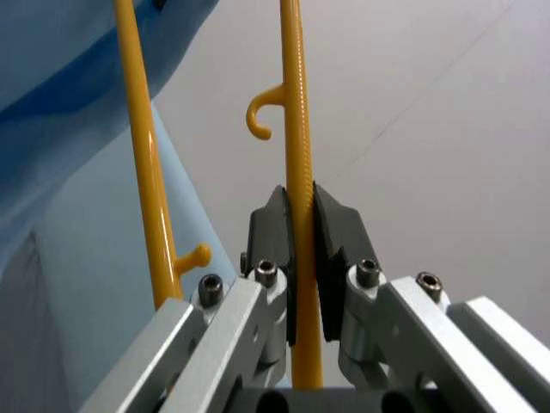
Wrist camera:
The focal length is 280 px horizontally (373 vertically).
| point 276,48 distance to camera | 904 mm |
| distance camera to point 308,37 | 925 mm |
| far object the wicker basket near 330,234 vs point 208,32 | Not in frame |
